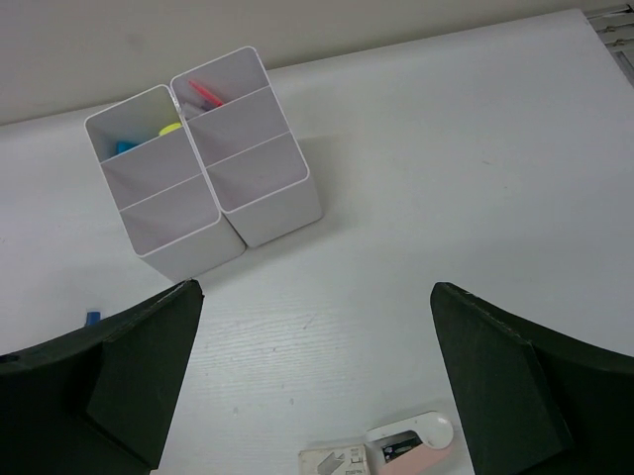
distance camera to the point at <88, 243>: 19.3 in.
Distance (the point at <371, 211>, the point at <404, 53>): 10.5 in.
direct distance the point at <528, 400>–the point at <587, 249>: 13.7 in.
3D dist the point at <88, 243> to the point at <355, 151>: 13.9 in.
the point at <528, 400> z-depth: 3.2 in.
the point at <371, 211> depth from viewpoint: 16.8 in.
